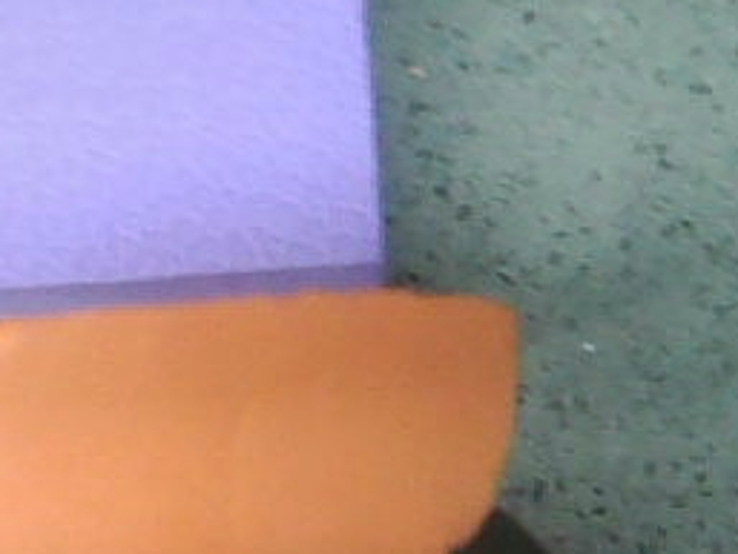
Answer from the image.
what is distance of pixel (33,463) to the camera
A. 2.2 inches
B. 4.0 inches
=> B. 4.0 inches
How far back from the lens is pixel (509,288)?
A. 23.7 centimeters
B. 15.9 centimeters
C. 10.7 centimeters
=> A. 23.7 centimeters
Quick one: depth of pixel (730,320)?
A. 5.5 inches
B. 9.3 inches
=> B. 9.3 inches
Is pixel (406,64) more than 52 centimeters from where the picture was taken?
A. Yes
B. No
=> B. No
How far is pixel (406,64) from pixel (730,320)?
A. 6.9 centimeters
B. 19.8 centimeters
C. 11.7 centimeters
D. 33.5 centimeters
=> A. 6.9 centimeters
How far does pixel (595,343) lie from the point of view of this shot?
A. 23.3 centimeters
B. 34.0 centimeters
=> A. 23.3 centimeters
